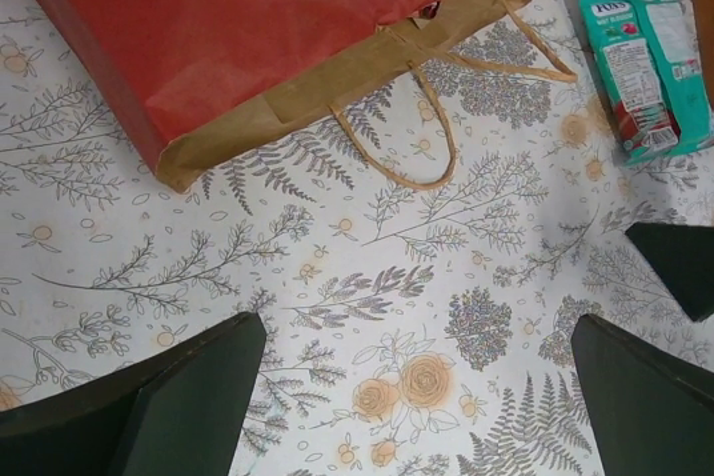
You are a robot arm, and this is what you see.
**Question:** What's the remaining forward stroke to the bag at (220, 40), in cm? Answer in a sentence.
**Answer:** The gripper's remaining advance to be level with the bag at (220, 40) is 13.3 cm.

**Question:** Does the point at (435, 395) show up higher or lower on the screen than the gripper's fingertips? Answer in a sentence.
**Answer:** The point at (435, 395) is lower in the picture.

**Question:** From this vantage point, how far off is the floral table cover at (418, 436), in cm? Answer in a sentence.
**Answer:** The distance between the camera and the floral table cover comes out to 37.5 cm.

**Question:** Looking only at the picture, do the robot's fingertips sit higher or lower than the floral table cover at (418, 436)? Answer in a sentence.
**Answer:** In the picture, the robot's fingertips appear higher than the floral table cover at (418, 436).

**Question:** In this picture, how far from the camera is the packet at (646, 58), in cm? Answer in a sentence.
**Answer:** The camera is separated from the packet at (646, 58) by 46.4 cm.

